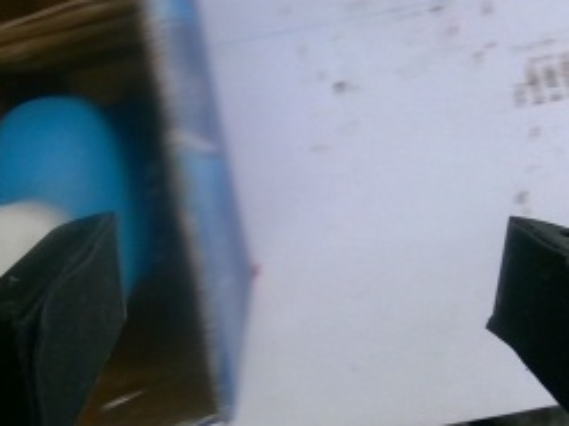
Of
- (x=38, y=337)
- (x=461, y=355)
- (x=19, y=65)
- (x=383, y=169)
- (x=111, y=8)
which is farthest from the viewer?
(x=461, y=355)

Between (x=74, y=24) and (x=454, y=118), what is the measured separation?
240mm

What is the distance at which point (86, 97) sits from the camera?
1.009 feet

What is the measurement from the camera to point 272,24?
1.021 feet

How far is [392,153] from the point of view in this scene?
333 mm

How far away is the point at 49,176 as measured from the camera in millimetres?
160

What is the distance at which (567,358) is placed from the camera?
0.083 meters

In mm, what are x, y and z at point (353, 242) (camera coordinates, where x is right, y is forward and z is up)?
(47, 345, -20)

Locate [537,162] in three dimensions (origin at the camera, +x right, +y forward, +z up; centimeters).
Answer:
(16.8, 33.9, 3.4)

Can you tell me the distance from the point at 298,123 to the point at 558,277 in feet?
0.831

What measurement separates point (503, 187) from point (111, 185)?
0.879 feet

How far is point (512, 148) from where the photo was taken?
336mm

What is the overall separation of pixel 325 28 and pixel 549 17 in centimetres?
14.1

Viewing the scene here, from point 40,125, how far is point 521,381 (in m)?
0.364

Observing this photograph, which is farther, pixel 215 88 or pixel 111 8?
pixel 215 88

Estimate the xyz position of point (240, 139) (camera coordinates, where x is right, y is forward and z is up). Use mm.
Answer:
(-29, 325, 48)

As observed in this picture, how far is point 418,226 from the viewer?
1.130 feet

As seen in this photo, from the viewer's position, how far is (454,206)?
1.125 ft

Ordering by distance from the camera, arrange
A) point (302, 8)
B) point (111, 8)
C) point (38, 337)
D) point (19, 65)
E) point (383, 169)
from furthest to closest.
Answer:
point (383, 169), point (302, 8), point (19, 65), point (111, 8), point (38, 337)

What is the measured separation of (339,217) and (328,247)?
0.022 meters

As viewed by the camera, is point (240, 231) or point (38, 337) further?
point (240, 231)

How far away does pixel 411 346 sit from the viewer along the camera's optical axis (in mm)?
364

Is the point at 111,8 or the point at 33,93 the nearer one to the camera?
the point at 111,8
